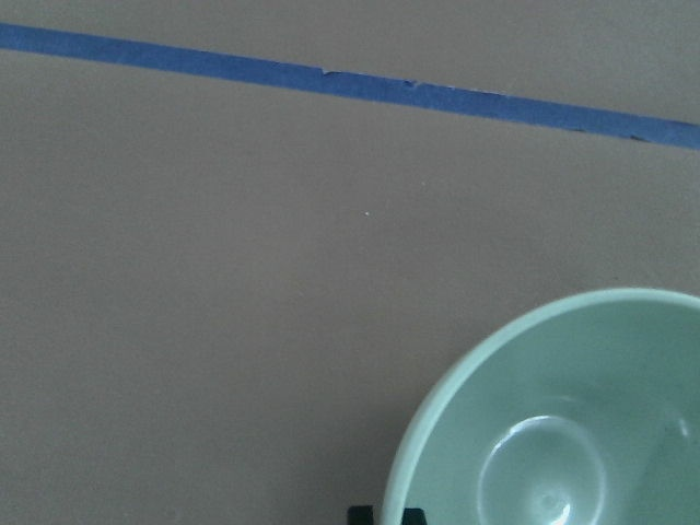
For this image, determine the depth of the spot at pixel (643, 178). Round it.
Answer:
About 7 inches.
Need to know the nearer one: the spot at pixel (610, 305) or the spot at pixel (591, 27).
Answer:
The spot at pixel (610, 305) is in front.
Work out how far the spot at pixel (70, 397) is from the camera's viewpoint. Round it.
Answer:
Depth: 7 inches.
